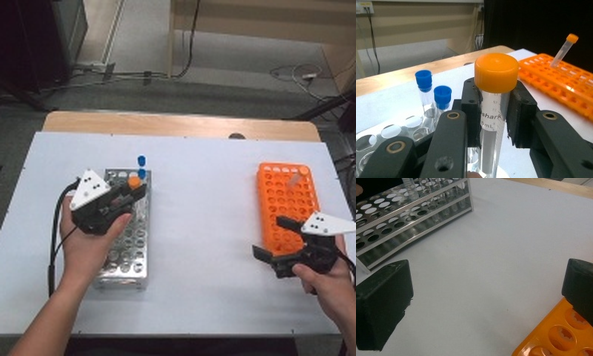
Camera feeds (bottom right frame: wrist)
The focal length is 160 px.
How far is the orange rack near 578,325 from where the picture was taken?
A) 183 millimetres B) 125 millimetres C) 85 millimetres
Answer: B
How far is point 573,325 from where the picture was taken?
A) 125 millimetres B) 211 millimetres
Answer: A
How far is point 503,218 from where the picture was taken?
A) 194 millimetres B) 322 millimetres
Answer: B
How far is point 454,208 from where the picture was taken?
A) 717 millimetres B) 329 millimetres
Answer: B
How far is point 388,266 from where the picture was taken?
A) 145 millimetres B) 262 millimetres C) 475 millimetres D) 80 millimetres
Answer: D
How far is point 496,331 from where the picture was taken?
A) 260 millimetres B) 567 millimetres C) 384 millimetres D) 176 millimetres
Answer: D
